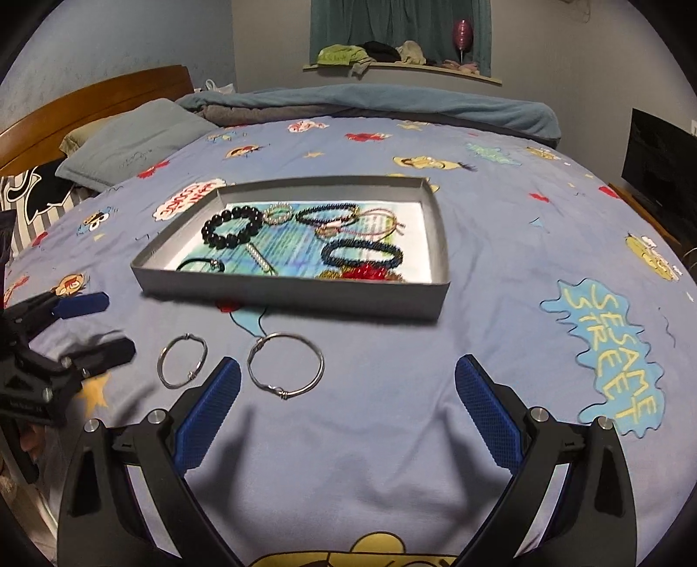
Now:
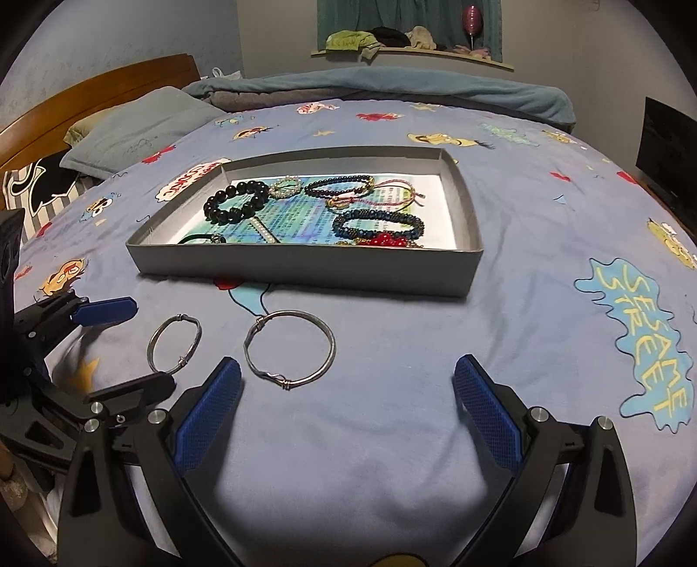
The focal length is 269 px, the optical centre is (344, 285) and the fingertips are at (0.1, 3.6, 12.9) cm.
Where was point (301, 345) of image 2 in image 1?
[295, 362]
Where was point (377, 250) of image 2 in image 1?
[358, 283]
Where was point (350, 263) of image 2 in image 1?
[336, 292]
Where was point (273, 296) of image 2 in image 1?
[270, 319]
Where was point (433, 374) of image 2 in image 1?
[407, 386]
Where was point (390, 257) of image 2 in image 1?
[370, 288]
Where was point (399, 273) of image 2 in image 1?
[378, 301]
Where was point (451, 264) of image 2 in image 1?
[422, 294]
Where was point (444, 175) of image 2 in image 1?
[424, 203]
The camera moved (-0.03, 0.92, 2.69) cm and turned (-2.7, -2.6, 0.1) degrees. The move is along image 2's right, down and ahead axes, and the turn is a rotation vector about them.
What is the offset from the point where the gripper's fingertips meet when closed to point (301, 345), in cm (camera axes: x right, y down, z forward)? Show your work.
Same point in image 1: (295, 362)
Lens distortion: small
Corrected for the turn = (295, 362) rotated by (2.7, 2.6, -0.1) degrees = (308, 348)
Shift in x = 308 - 301 = 7 px, too small to triangulate
Estimated depth ≈ 13.7 cm
Right of the camera = (x - centre x) * depth / focal length = (301 - 344) * 13.7 / 269 = -2.2 cm
Down from the camera = (y - centre y) * depth / focal length = (345 - 285) * 13.7 / 269 = 3.1 cm
Offset = (right, down, depth) - fingertips = (-2.2, 3.1, 13.7) - (0.1, 3.6, 12.9) = (-2.3, -0.5, 0.8) cm
Is that point where the fingertips would close? maybe
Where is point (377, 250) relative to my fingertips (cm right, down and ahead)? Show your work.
Same point in image 1: (358, 283)
Lens distortion: small
Corrected for the turn = (358, 283) rotated by (2.7, 2.6, -0.1) degrees = (370, 270)
Shift in y = 270 - 250 = 20 px
Pixels from centre = 270 - 285 = -15 px
Depth = (focal length * move down - pixels from centre * move ahead) / shift = (269 * 0.92 - (-15) * 2.69) / 20 = (247.48 - (-40.35)) / 20 = 287.83 / 20 = 14.4 cm
Right of the camera = (x - centre x) * depth / focal length = (377 - 344) * 14.4 / 269 = 1.8 cm
Down from the camera = (y - centre y) * depth / focal length = (250 - 285) * 14.4 / 269 = -1.9 cm
Offset = (right, down, depth) - fingertips = (1.8, -1.9, 14.4) - (0.1, 3.6, 12.9) = (1.7, -5.5, 1.5) cm
Is that point where the fingertips would close? no
